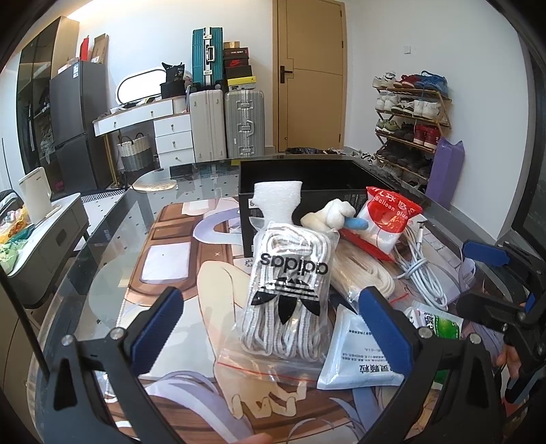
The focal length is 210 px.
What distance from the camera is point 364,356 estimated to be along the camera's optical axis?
4.49 inches

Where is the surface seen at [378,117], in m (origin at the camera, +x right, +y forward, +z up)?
(1.133, 1.795, 1.167)

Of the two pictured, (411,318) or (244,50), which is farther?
(244,50)

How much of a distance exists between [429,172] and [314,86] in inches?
65.38

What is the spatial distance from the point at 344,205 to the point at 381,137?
200.5 centimetres

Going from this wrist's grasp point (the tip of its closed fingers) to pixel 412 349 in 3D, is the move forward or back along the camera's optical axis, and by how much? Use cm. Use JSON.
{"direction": "back", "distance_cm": 7.8}

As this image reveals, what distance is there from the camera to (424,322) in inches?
4.98

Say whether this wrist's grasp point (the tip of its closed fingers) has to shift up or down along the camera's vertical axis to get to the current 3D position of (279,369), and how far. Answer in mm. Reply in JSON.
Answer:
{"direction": "down", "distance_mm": 65}

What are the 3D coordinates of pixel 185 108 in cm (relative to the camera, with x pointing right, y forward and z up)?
(-76.9, 153.4, 105.3)

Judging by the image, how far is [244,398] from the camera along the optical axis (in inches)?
4.06

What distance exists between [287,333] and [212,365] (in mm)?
61

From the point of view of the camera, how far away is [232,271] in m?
0.208

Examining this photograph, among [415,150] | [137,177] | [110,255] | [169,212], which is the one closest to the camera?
[110,255]

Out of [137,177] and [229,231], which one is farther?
[137,177]

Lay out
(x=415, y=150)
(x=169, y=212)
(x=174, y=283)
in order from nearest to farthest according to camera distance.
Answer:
1. (x=174, y=283)
2. (x=169, y=212)
3. (x=415, y=150)

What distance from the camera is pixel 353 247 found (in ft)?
0.670

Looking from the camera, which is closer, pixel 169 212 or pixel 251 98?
pixel 169 212

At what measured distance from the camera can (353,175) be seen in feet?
0.965

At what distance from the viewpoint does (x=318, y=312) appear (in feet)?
0.419

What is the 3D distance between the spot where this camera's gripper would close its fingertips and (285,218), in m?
0.055

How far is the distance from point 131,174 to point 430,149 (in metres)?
2.543

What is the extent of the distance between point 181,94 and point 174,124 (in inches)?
11.89

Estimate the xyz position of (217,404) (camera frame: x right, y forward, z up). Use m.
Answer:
(-0.036, 0.098, -0.116)

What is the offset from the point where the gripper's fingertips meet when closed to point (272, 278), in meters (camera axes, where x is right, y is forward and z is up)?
(0.001, 0.006, 0.001)

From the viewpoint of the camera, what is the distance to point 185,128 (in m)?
1.607

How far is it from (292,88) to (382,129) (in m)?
1.159

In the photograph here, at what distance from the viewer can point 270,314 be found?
0.129 meters
